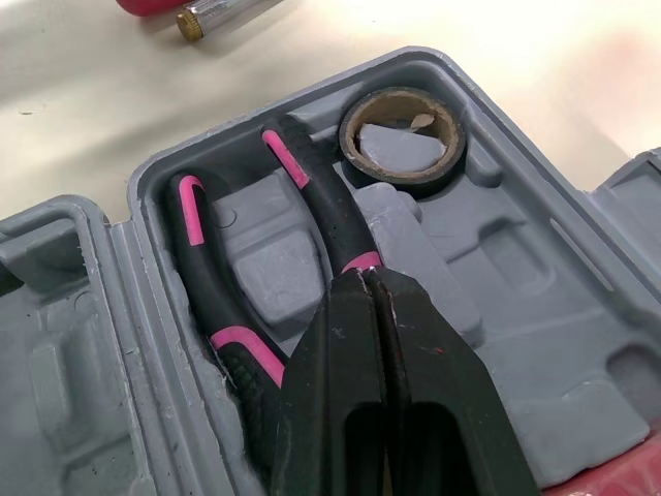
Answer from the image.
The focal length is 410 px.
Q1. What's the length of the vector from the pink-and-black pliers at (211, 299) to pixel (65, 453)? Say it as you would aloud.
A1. five centimetres

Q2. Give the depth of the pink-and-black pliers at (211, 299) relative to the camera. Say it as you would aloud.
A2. eleven centimetres

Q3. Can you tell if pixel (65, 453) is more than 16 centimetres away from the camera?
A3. no

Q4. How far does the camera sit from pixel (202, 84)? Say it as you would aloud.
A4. seventeen centimetres

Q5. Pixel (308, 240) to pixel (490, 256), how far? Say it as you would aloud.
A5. five centimetres

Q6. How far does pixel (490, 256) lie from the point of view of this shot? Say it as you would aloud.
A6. twelve centimetres

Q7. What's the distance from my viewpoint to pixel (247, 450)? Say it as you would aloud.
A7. ten centimetres

